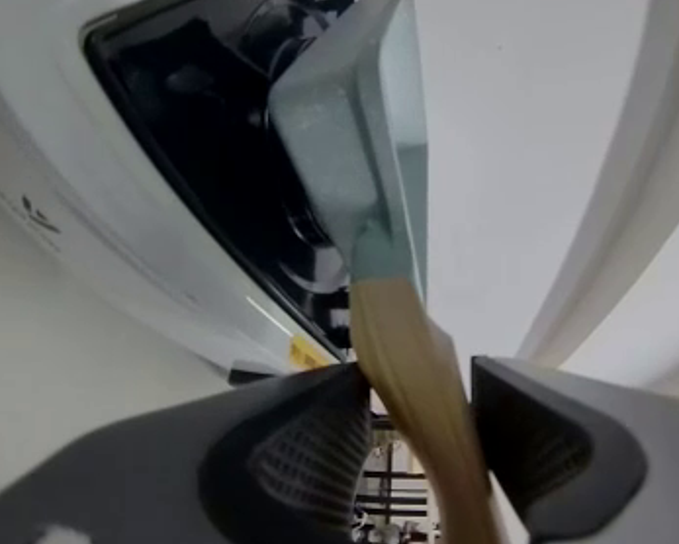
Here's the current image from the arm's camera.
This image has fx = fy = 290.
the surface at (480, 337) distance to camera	136.3 centimeters
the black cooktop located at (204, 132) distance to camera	8.3 centimeters
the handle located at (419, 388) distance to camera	7.9 centimeters
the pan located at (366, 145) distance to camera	7.5 centimeters
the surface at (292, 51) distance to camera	12.5 centimeters
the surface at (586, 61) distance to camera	32.1 centimeters
